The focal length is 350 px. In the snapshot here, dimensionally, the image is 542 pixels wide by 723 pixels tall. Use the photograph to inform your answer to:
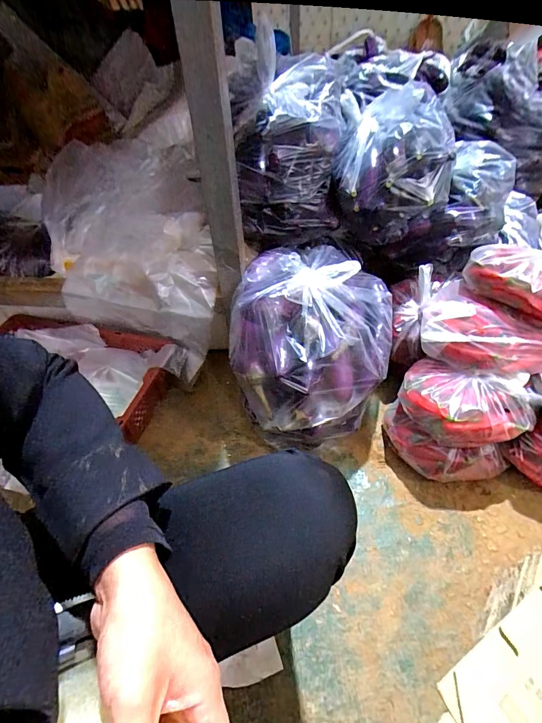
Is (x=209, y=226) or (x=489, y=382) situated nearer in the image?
(x=489, y=382)

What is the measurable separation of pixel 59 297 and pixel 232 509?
0.680m

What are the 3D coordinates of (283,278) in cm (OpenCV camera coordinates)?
(2.3, -15.0, 63.8)

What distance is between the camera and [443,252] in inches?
30.91

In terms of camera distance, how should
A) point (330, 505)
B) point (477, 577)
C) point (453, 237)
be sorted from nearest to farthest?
1. point (330, 505)
2. point (477, 577)
3. point (453, 237)

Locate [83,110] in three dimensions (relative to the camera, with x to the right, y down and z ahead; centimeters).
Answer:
(-54.3, -72.5, 103.0)

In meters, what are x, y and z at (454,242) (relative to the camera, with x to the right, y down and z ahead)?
(0.389, -0.253, 0.750)

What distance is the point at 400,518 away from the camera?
0.667m

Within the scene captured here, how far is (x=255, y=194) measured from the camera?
71.6cm

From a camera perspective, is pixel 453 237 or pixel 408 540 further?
pixel 453 237

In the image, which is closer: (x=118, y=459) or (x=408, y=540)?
(x=118, y=459)

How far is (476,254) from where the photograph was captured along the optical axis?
674mm

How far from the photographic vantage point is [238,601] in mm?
322

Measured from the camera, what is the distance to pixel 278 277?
64.3 centimetres

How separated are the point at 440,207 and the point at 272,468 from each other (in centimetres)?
66.5

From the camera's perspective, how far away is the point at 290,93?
2.261ft

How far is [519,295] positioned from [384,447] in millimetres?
386

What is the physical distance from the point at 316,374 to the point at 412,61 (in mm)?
941

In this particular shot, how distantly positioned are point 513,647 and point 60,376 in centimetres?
46.4

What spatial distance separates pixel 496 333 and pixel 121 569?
677mm

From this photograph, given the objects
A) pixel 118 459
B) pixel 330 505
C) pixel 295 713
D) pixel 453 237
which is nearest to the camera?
pixel 118 459

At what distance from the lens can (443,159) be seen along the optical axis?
2.212 ft

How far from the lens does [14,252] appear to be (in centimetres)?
89.9
